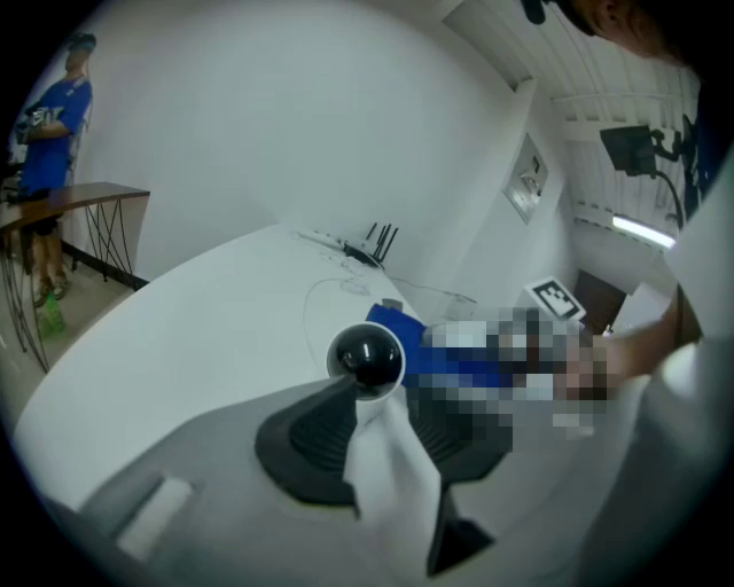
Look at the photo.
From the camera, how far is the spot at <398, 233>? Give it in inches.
42.1
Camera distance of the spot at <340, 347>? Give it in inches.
5.0
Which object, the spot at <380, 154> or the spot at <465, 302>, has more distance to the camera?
spot at <465, 302>
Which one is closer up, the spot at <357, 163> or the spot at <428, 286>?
spot at <357, 163>
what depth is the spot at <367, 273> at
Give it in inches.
28.1
